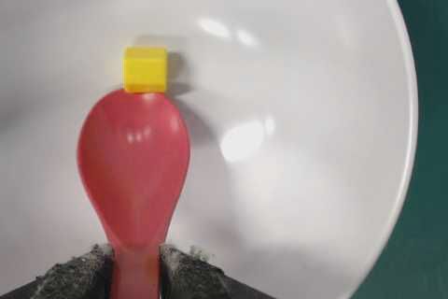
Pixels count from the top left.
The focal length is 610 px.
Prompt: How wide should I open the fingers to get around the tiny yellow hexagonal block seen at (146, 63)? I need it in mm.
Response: 14 mm

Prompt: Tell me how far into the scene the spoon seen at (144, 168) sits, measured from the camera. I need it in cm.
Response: 18.4 cm

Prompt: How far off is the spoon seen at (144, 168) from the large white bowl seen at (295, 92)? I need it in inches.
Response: 2.5 in

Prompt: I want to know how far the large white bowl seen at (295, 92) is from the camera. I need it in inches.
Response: 8.1 in

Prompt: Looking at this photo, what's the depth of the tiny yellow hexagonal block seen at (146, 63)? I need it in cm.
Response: 19.5 cm

